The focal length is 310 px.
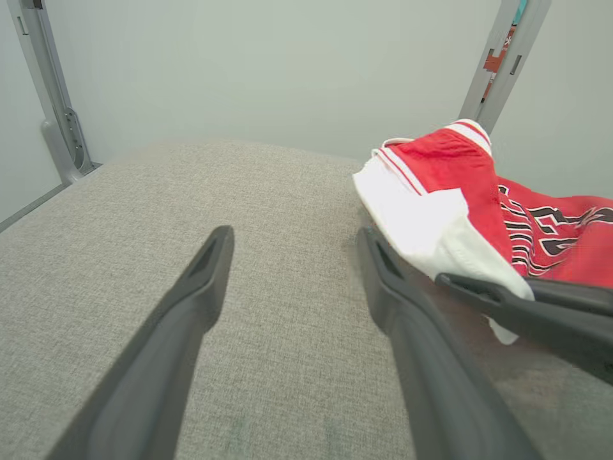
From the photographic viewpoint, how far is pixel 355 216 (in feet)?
1.001

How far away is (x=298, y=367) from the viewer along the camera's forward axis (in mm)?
186

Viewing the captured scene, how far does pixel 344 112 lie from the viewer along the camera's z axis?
0.678 m

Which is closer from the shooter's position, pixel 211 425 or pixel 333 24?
pixel 211 425

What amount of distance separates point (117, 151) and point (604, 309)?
1001 mm

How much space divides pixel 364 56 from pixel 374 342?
0.581 metres

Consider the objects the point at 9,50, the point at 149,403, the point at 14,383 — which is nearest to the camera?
the point at 149,403

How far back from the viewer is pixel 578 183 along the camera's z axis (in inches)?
26.87

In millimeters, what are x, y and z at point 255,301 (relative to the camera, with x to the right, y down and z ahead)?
(-36, 49, 216)

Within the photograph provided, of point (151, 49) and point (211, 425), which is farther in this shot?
point (151, 49)

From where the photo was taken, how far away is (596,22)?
0.517m

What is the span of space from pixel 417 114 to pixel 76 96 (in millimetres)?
851

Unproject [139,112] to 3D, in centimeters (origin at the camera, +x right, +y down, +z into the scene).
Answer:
(-42.9, -30.2, 75.8)

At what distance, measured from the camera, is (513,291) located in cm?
13.9

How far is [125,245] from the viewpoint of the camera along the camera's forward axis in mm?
246

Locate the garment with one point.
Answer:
(451, 186)

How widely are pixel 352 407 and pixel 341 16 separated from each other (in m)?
0.640

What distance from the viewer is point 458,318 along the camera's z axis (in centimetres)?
22.4
